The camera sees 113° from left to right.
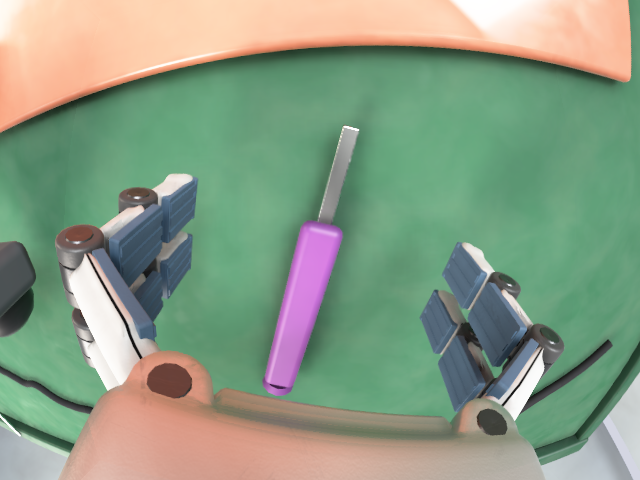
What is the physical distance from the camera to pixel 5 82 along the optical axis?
0.404 feet

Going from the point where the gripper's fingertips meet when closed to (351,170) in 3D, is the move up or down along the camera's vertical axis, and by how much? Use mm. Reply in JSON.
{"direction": "up", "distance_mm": 43}

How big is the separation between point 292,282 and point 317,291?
1.5 cm

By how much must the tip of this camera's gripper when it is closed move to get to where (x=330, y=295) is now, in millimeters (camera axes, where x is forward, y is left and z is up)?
(56, -6, -28)

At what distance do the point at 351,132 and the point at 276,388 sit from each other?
179mm

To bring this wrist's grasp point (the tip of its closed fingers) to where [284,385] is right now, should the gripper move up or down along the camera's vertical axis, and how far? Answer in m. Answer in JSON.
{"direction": "down", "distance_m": 0.096}

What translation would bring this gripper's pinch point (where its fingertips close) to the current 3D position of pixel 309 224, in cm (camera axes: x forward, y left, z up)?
(1.2, 0.5, 1.5)

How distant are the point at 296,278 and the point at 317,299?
0.71 inches

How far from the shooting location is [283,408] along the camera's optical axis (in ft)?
0.170

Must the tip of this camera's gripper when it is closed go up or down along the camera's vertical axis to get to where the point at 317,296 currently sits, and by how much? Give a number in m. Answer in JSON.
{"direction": "down", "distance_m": 0.024}

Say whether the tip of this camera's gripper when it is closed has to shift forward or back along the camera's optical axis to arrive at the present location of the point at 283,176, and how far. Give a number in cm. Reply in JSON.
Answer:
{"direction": "forward", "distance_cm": 2.1}

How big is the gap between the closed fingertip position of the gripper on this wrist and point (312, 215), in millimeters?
38

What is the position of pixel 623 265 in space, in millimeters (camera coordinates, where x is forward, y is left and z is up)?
(194, -262, -22)

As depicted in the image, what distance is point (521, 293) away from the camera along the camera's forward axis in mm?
205

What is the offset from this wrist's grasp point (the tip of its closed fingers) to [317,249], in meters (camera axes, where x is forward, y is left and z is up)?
(0.016, 0.002, 0.002)

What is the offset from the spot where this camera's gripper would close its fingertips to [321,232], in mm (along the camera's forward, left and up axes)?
(12, 0, 11)

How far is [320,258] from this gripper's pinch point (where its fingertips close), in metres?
0.018

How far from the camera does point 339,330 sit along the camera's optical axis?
218 millimetres

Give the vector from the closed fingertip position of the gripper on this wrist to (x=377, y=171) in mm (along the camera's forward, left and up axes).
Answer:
(19, -30, 43)

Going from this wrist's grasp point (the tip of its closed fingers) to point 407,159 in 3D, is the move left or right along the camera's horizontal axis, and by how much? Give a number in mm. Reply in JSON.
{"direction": "right", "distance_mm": 46}
